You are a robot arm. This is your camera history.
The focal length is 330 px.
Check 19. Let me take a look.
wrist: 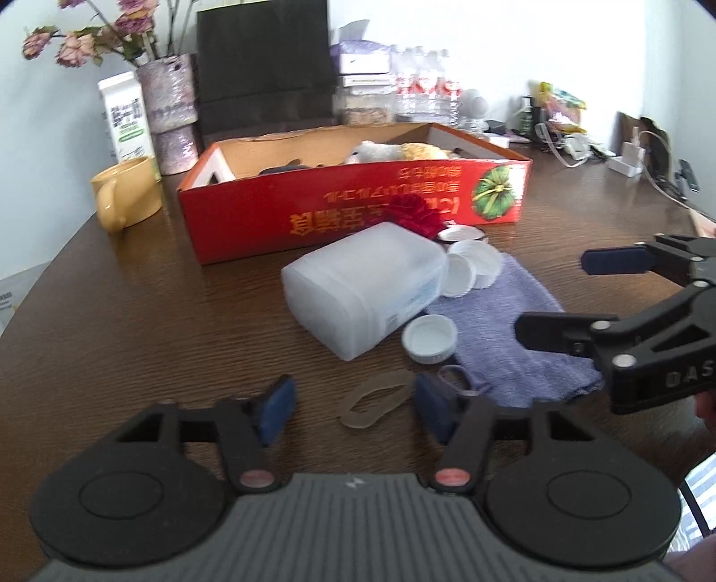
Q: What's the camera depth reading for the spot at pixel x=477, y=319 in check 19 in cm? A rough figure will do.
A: 20
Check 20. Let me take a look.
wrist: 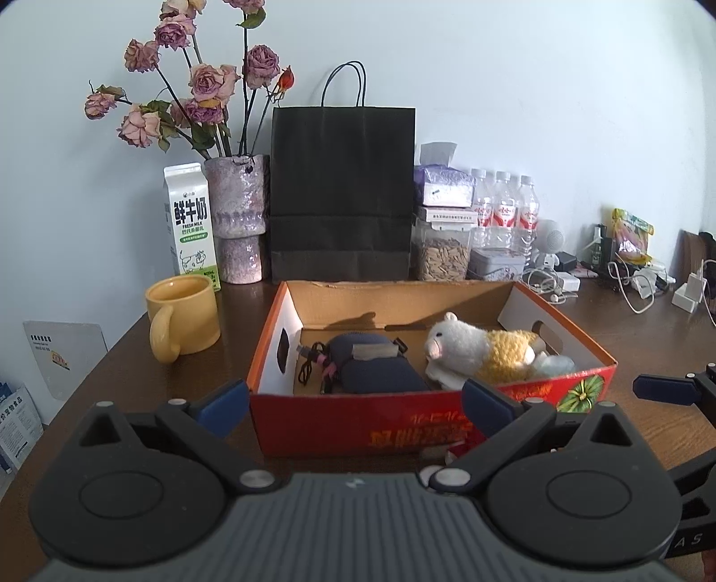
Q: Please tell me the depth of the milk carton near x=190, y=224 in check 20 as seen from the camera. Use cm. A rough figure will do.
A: 51
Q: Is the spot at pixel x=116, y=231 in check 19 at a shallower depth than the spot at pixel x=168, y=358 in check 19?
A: Nope
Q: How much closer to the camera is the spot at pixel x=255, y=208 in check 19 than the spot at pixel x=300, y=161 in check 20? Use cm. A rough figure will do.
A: 29
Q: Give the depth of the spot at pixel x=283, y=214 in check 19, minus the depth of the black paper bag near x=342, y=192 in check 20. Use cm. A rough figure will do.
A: -31
